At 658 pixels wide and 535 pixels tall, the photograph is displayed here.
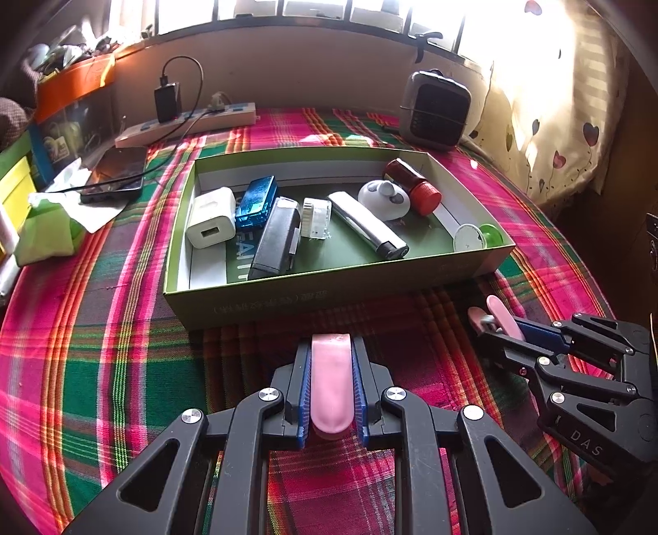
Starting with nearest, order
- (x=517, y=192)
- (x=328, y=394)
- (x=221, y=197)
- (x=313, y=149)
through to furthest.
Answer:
(x=328, y=394), (x=221, y=197), (x=313, y=149), (x=517, y=192)

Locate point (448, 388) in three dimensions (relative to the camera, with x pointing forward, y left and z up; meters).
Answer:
(0.123, -0.068, -0.062)

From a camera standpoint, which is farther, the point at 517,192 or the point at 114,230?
the point at 517,192

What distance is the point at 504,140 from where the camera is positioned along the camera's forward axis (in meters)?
0.458

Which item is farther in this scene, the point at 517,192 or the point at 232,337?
the point at 517,192

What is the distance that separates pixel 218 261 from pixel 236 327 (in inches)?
1.98

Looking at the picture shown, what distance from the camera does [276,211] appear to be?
152mm

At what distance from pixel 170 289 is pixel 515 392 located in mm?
211

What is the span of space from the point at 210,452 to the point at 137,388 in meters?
0.076

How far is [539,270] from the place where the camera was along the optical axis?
204mm

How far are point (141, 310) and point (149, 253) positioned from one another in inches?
2.00

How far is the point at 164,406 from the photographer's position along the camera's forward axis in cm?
9.7

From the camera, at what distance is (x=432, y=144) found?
0.355 metres

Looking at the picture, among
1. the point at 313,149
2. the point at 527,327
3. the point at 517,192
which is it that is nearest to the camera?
the point at 527,327

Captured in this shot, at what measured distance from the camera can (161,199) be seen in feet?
0.627

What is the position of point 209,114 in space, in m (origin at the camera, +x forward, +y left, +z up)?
(0.307, 0.189, 0.263)

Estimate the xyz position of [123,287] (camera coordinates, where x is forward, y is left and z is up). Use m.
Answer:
(0.135, 0.144, -0.005)

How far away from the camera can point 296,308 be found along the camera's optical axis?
134mm

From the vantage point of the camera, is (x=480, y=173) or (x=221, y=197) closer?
(x=221, y=197)

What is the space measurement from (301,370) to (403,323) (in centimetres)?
7.9

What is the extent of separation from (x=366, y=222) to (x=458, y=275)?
0.255 feet

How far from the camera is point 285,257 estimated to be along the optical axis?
134 millimetres

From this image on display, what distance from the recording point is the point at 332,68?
398mm
